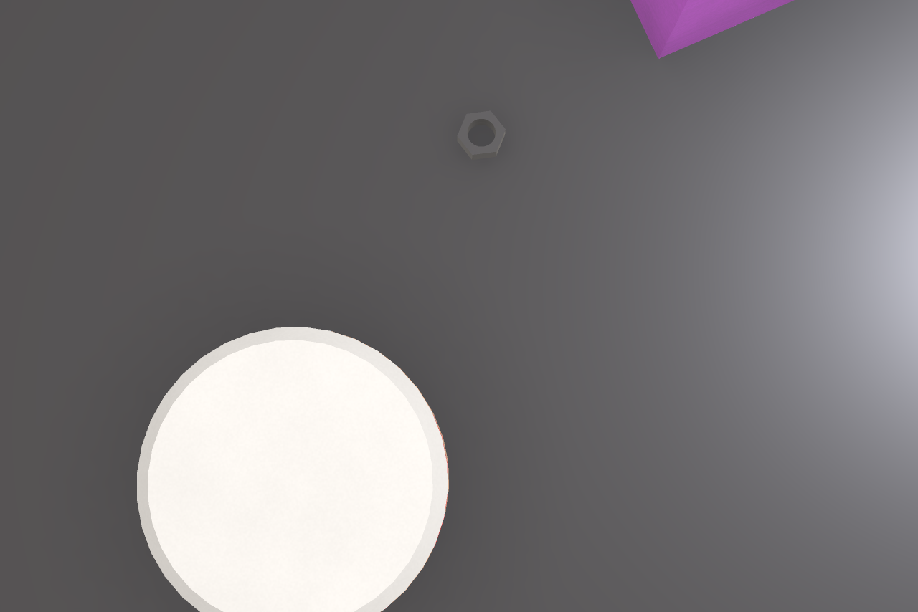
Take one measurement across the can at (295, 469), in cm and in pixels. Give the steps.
True size ≈ 8.4 cm
Edges: (138, 469), (447, 469)
Apparent size = 447 - 138 = 309 px
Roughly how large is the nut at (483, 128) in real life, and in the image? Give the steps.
True size ≈ 1.6 cm
Edges: (471, 159), (491, 111)
Apparent size = sqrt((491 - 471)^2 + (159 - 111)^2) = 52 px
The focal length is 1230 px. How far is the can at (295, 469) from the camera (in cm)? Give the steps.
Depth = focal length * true size / apparent size = 1230 * 8.4 / 309 = 33.4 cm
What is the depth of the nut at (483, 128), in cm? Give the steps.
Depth = focal length * true size / apparent size = 1230 * 1.6 / 52 = 37.8 cm
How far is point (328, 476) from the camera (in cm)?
33.1
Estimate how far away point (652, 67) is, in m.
0.381
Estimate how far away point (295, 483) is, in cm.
33.1
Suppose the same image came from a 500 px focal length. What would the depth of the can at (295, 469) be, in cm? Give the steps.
Depth = focal length * true size / apparent size = 500 * 8.4 / 309 = 13.6 cm
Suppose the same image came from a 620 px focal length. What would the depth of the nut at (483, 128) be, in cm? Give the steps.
Depth = focal length * true size / apparent size = 620 * 1.6 / 52 = 19.1 cm
